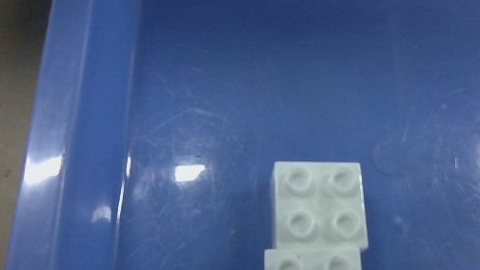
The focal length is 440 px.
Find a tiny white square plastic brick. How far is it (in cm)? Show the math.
Location: (318, 197)
Endpoints: (272, 205), (363, 206)
Span in the image = √((363 − 272)² + (206 − 205)²) = 91 px
Actual span ≈ 3.2 cm
Distance from the camera = focal length × actual span ÷ span in the image = 440 × 3.2 ÷ 91 = 15.5 cm
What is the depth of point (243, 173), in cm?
18.0
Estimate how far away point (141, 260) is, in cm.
16.3
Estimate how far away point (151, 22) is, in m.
0.20
